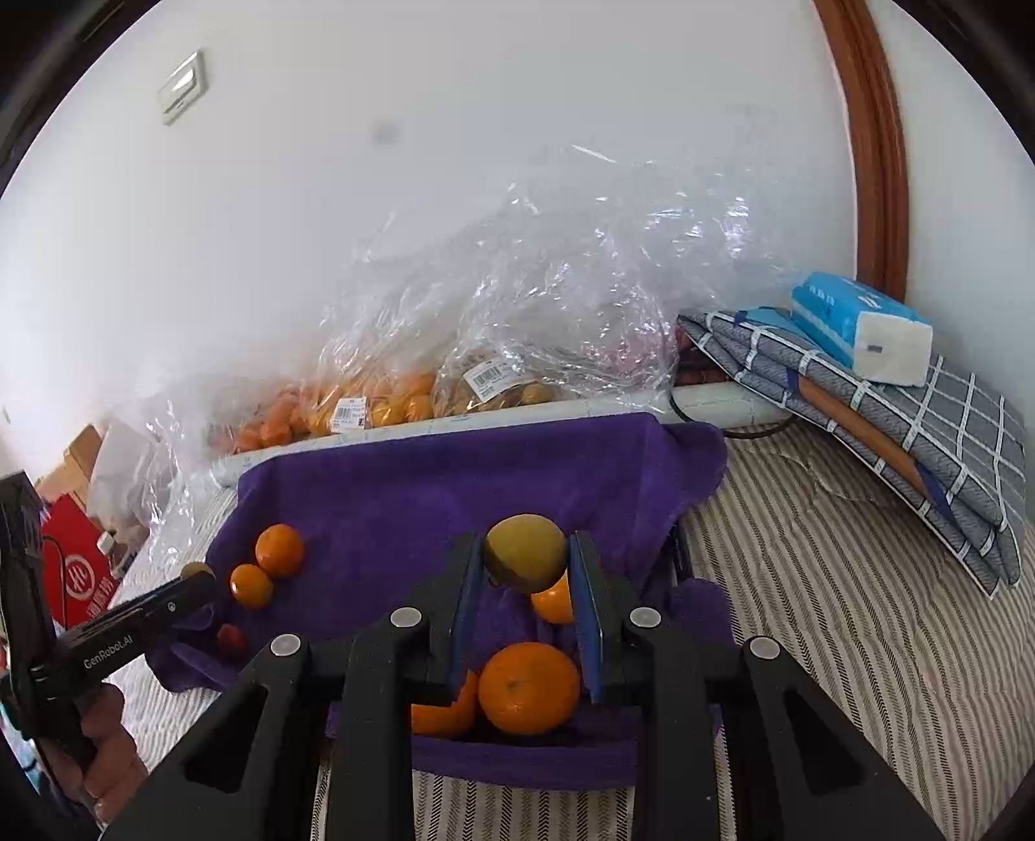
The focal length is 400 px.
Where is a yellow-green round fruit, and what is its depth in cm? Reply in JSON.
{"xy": [524, 552], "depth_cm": 11.4}
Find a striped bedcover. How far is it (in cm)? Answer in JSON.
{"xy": [841, 615], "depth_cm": 14.0}
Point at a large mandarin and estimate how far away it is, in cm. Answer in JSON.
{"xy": [528, 688], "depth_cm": 13.0}
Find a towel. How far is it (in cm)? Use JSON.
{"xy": [420, 492], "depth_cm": 28.5}
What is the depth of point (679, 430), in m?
0.24
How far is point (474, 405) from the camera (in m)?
0.33
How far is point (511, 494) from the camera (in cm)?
26.1
